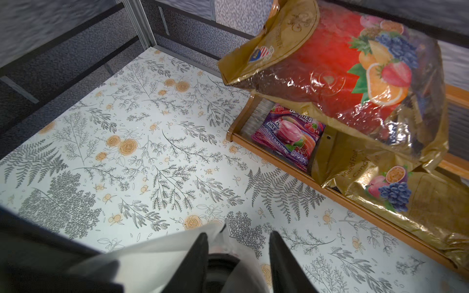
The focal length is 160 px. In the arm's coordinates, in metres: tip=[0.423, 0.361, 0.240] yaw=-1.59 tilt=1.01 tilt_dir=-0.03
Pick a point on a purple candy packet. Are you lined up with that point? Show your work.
Purple candy packet: at (286, 132)
Spot straight below the gripper: (235, 250)
Offset right in the image ≈ 0.107 m
Offset up in the image ≈ 0.202 m
Image right, in the arm's axes = (cos(yaw), sin(yaw)) = (cos(-1.59), sin(-1.59)) = (-0.019, -1.000)
Image up, in the arm's axes = (-sin(yaw), cos(yaw)) = (1.000, -0.019)
Move = offset right * image right + offset up * image up = 0.107 * (-0.019, -1.000) + 0.202 * (1.000, -0.019) = (0.200, -0.111) m
Target = tip + move = (0.423, 0.361) + (0.200, -0.111) = (0.623, 0.250) m
Distance to move = sqrt(0.200^2 + (-0.111)^2) = 0.229 m
Lined up (within 0.02 m)? 0.229 >= 0.02, so no
